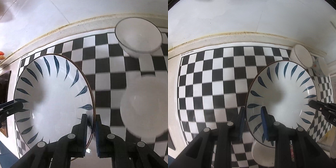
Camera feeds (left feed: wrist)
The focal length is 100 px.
Camera distance of the grey-rimmed white bowl at [138, 35]?
That's 211mm.
Can you see whether the spot at pixel [104, 132] or the spot at pixel [13, 79] is farther from the camera?
Looks like the spot at pixel [13, 79].
Estimate how far from the lens the spot at pixel [43, 93] is.
Looks like 168mm.
